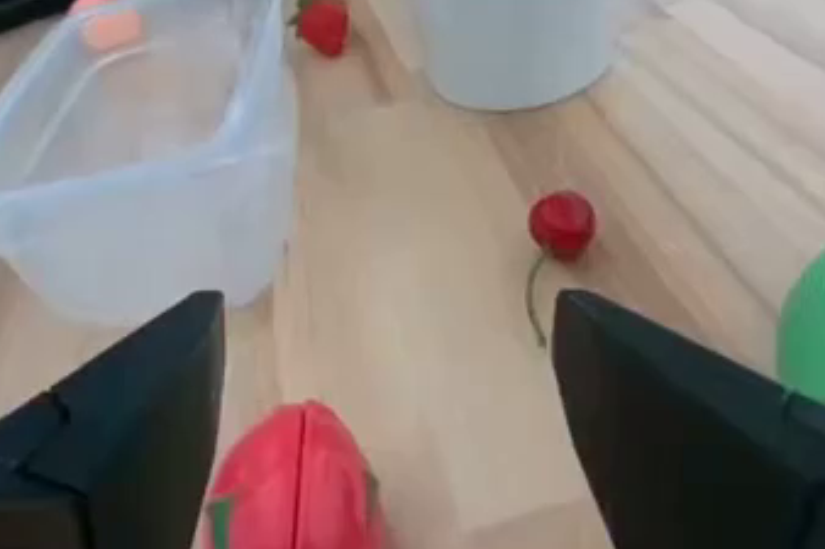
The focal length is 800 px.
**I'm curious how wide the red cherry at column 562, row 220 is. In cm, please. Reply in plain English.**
Roughly 2.2 centimeters.

